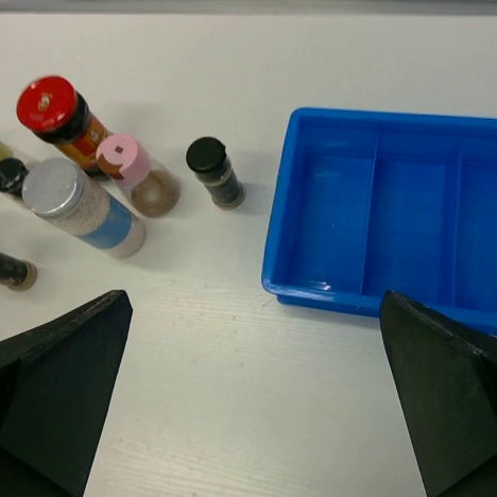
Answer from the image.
Query: Could you estimate how far the black-capped jar seen at (x=207, y=159) is from the camera? A rough figure will do. Don't use digits.
Result: forty-one centimetres
Query: Could you estimate how far the blue compartmented tray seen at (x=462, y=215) is from the camera? A rough figure will do. Don't use digits.
Result: forty-five centimetres
Query: Could you estimate how far the pink-capped jar seen at (x=151, y=188) is from the camera? A rough figure will do. Don't use digits.
Result: forty-seven centimetres
Query: In which direction and by how much should the end effector translate sideways to align with the black-capped jar seen at (x=207, y=159)? A rough figure will do. Don't use digits.
Result: five centimetres left
Query: How far left/right must the TCP travel to sit in line with the pink-capped jar seen at (x=151, y=188)? A rough figure will do. Don't use digits.
Result: twelve centimetres left
Query: How far is the blue compartmented tray laterally from where the fingertips are? A rough figure will do. Don't use digits.
Result: twenty-three centimetres right
